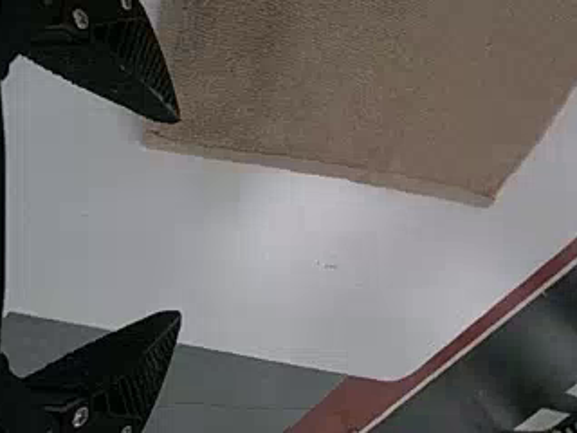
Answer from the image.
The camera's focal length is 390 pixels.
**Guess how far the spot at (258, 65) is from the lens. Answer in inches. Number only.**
9.8

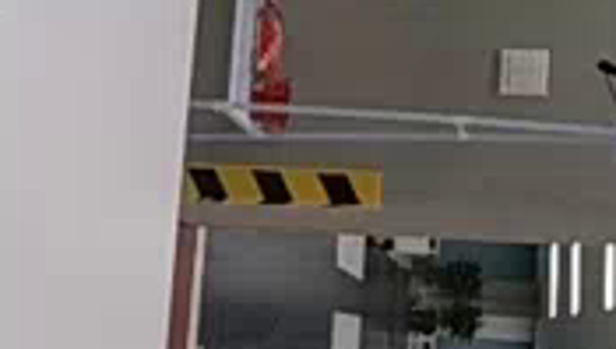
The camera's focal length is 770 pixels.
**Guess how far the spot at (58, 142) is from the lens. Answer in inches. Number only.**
16.3

